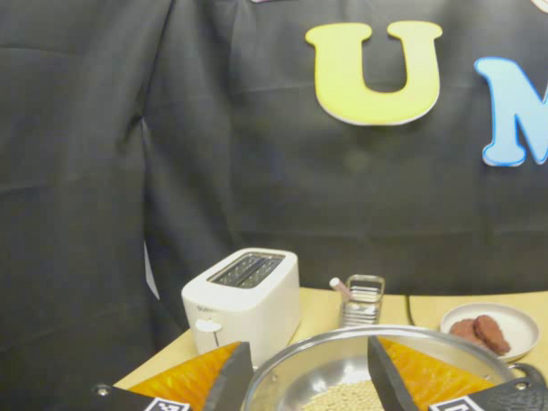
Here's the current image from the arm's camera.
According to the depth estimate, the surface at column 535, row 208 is 50.0 centimeters from the camera.
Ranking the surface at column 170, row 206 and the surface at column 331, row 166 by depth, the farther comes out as the surface at column 170, row 206.
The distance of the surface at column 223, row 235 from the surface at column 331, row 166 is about 37.4 centimeters.
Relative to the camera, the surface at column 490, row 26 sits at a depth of 46.1 centimeters.
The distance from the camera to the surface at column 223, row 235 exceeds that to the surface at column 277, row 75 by 12.0 centimeters.
